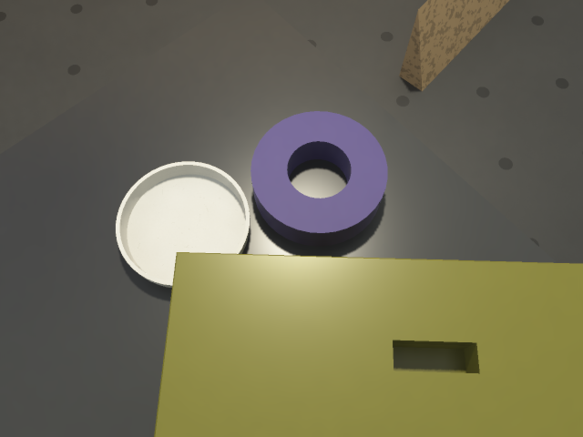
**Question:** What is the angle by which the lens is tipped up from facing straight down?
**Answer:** ~22 degrees

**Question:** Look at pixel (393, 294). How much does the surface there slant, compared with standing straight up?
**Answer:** ~90 degrees

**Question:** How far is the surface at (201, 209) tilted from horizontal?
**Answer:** ~0 degrees

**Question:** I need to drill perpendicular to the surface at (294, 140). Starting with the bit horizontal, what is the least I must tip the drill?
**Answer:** ~90 degrees

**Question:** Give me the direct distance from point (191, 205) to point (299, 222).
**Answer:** ~6.0 centimeters

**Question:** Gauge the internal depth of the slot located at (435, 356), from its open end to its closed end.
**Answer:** ~1.4 centimeters

